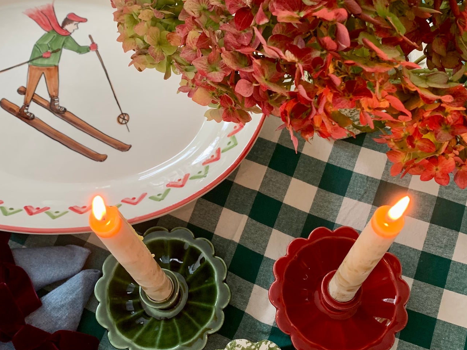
Pixel (67, 96) lies at a distance from the burgundy scallop candleholder near (330, 313) of about 32.9 cm.
Pixel (248, 288) lies at a distance from pixel (265, 333) of about 4.2 cm.
The camera depth at pixel (265, 333) is 61.3 cm.
Looking through the camera, the burgundy scallop candleholder near (330, 313) is about 57.0 cm away.
